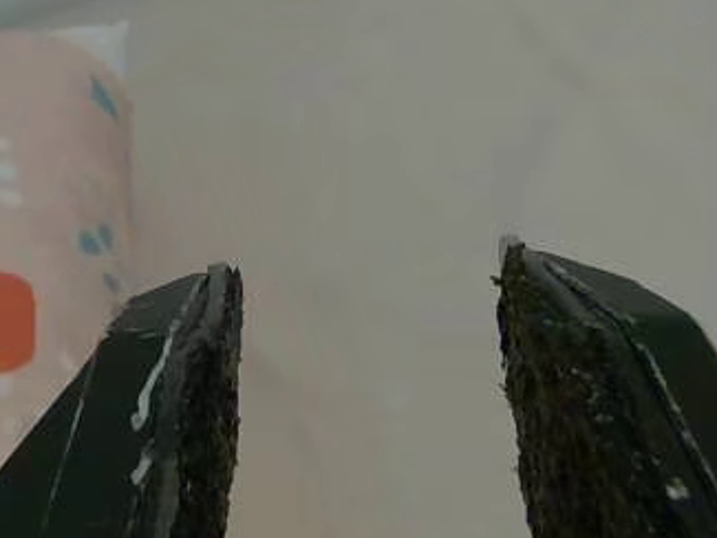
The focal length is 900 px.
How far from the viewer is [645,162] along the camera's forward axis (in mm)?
555

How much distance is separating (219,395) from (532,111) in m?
0.543

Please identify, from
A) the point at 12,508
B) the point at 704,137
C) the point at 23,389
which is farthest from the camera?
the point at 704,137

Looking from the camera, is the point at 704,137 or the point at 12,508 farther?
the point at 704,137

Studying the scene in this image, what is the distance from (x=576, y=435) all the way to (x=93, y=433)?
0.138 feet

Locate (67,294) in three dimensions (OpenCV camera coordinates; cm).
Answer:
(-12.8, 1.1, 39.2)

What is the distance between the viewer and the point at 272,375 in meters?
0.491

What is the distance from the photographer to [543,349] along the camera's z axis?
0.096 m

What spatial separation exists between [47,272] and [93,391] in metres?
0.337

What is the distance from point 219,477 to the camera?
89 millimetres

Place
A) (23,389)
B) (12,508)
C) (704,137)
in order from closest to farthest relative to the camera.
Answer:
(12,508) → (23,389) → (704,137)

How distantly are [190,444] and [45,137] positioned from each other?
1.401 feet

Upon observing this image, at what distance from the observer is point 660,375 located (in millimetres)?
75

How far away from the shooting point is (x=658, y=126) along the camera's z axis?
574 millimetres

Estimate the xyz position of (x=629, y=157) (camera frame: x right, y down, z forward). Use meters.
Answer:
(0.163, -0.068, 0.561)

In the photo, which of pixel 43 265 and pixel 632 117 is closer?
pixel 43 265

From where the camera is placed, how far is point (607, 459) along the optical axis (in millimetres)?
77

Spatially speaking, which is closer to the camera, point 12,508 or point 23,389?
point 12,508

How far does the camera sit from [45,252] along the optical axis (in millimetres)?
401

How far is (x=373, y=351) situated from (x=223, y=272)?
39.3 cm

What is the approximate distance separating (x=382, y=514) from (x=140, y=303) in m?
0.352

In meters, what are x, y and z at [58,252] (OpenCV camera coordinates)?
(-0.138, -0.007, 0.408)

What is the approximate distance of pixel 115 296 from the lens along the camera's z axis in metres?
0.431
